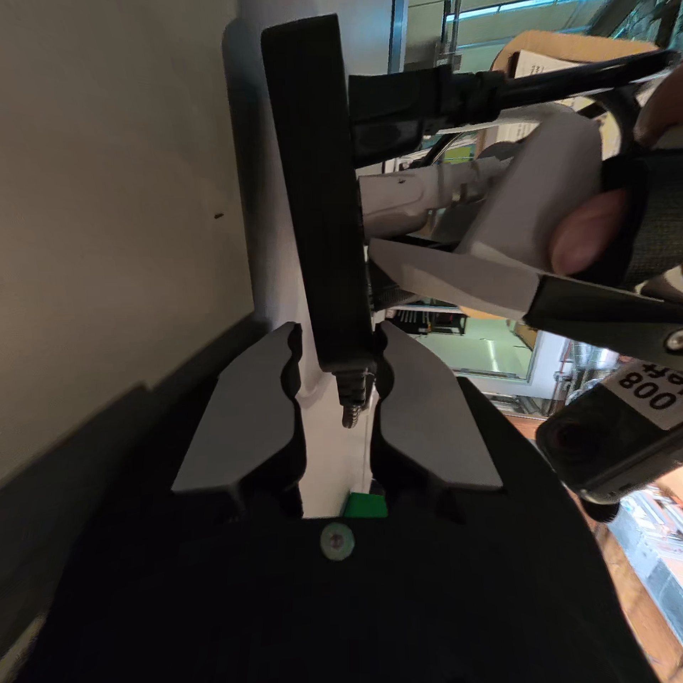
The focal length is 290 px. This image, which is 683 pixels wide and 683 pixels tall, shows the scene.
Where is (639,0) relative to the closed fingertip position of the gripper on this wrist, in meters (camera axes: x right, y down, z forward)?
(3.077, -3.518, 2.814)

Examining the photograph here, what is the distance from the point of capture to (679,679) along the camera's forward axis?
232.1cm

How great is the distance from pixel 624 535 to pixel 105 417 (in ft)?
11.880

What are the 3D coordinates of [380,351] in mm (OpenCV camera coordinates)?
(17, 4, 122)

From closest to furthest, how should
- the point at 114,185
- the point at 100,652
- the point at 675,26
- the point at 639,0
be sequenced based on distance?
the point at 100,652 < the point at 114,185 < the point at 675,26 < the point at 639,0

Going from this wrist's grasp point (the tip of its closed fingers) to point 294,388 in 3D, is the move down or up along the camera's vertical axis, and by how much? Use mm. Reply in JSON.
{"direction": "down", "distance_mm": 24}

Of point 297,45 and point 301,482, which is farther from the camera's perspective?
point 301,482

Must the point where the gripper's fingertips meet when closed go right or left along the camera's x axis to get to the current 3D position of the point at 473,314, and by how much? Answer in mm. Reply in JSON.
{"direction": "right", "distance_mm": 279}

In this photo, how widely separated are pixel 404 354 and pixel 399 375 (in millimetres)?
14

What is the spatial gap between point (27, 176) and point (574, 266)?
0.422ft

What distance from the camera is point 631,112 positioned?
104 mm

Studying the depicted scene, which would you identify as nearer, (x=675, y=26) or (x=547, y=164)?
(x=547, y=164)

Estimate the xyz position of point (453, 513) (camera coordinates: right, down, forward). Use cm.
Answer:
(2.3, 3.6, 6.0)

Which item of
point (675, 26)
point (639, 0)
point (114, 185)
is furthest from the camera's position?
point (639, 0)

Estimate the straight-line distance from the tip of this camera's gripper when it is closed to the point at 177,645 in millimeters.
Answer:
118

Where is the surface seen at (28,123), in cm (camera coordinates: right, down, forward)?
(-5.4, -3.8, 4.9)

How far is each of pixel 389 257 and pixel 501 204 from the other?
37 mm

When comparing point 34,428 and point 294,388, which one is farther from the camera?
point 294,388

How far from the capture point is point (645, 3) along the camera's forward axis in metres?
2.884

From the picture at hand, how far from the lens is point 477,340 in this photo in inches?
195.31

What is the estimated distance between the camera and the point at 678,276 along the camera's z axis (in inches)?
3.23

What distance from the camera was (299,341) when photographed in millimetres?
120

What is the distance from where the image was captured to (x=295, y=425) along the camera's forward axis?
0.077 m

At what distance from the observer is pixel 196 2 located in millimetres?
79

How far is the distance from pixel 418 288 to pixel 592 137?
0.203 feet

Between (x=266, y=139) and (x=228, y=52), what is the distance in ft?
0.093

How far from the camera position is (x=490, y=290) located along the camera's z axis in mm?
90
